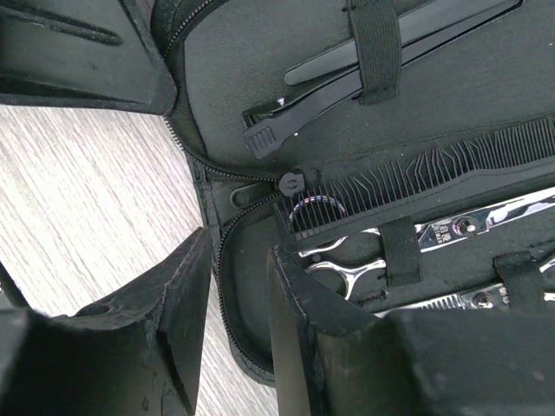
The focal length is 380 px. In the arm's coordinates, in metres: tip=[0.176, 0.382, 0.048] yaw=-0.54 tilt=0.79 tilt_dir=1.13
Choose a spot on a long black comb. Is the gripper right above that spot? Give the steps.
Long black comb: pixel (545, 146)
Spot straight below the gripper: (239, 238)
Offset right in the picture ≈ 0.130 m
Offset up in the picture ≈ 0.043 m
Picture right, in the arm's axes = (cos(yaw), sin(yaw)) = (cos(-0.54), sin(-0.54)) = (0.858, -0.514)
Picture up, in the arm's axes = (-sin(yaw), cos(yaw)) = (0.514, 0.858)
Move = offset right * picture right + offset up * picture up = 0.130 * (0.858, -0.514) + 0.043 * (0.514, 0.858) = (0.134, -0.030) m
New position = tip + move = (0.176, 0.382) + (0.134, -0.030) = (0.310, 0.352) m
Length of the move = sqrt(0.134^2 + (-0.030)^2) = 0.137 m
Lined up (within 0.02 m)? 0.137 >= 0.02, so no
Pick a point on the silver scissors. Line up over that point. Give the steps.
Silver scissors: pixel (445, 231)
Spot straight below the gripper: (239, 238)
Offset right in the picture ≈ 0.092 m
Offset up in the picture ≈ 0.006 m
Picture right, in the arm's axes = (cos(yaw), sin(yaw)) = (cos(-0.54), sin(-0.54)) = (0.858, -0.514)
Picture up, in the arm's axes = (-sin(yaw), cos(yaw)) = (0.514, 0.858)
Move = offset right * picture right + offset up * picture up = 0.092 * (0.858, -0.514) + 0.006 * (0.514, 0.858) = (0.082, -0.042) m
New position = tip + move = (0.176, 0.382) + (0.082, -0.042) = (0.258, 0.340) m
Length of the move = sqrt(0.082^2 + (-0.042)^2) = 0.092 m
Lined up to begin with (within 0.02 m)? 0.092 >= 0.02, so no
